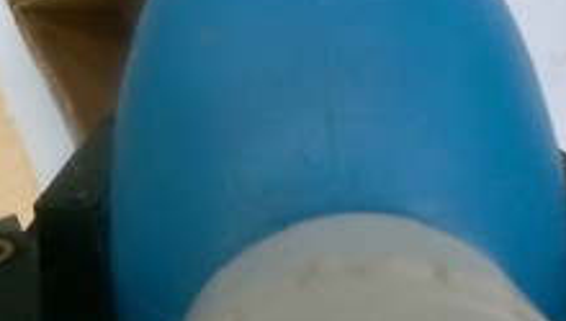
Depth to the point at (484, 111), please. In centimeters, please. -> 7.4 centimeters from the camera.
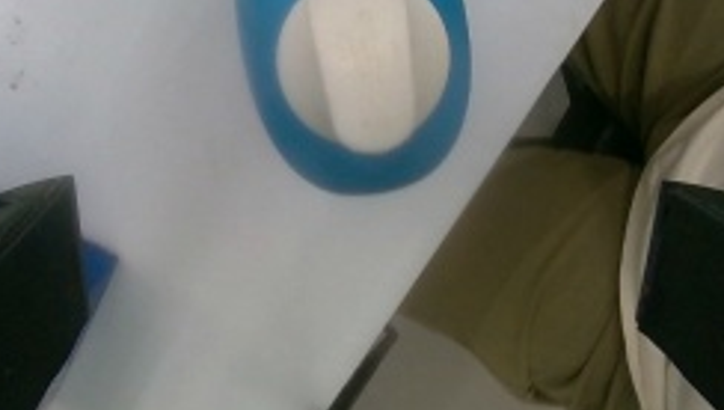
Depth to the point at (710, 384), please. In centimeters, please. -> 9.0 centimeters from the camera.
